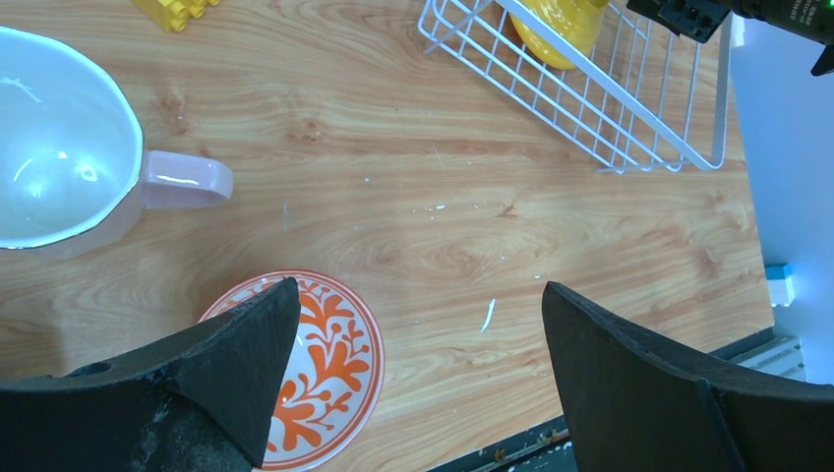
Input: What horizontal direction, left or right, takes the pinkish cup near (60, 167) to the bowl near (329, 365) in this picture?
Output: right
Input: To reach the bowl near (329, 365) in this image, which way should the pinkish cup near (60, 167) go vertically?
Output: down
